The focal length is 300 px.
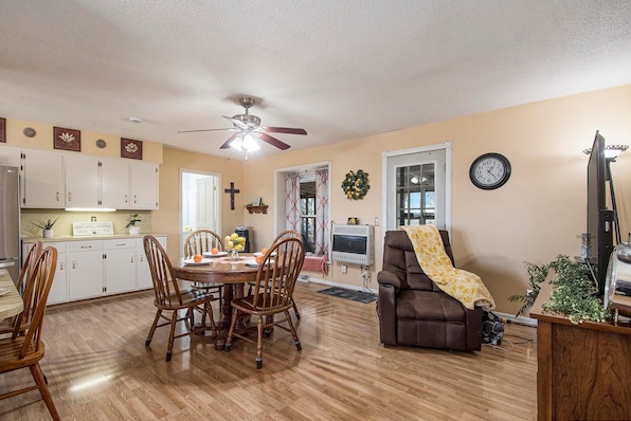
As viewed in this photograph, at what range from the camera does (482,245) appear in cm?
364

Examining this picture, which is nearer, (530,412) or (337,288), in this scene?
(530,412)

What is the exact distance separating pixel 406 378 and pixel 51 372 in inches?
106

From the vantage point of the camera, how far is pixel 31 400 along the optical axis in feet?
6.16

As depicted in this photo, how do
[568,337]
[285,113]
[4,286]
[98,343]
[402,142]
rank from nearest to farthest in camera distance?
1. [568,337]
2. [4,286]
3. [98,343]
4. [285,113]
5. [402,142]

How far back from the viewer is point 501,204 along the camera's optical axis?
138 inches

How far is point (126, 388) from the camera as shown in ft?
6.57

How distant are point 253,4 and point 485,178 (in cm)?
313

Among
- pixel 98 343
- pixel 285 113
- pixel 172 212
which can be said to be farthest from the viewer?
pixel 172 212

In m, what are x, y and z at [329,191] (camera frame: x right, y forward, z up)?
(0.24, 5.18, 0.32)

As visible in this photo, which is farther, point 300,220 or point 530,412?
point 300,220

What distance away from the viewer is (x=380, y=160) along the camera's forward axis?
180 inches

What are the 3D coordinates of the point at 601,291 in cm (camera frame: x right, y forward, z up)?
(127, 136, -36)

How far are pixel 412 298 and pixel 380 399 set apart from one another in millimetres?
1108

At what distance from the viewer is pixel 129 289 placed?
4.41m

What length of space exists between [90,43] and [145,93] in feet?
2.82

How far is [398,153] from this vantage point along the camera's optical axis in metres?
4.36

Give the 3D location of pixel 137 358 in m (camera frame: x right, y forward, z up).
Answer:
(-1.50, 2.43, -1.24)

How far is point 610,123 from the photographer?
2959 mm

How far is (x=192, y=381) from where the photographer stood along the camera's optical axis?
2.11 meters

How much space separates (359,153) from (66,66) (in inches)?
144

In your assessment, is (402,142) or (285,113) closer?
(285,113)

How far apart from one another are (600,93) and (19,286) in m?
5.27
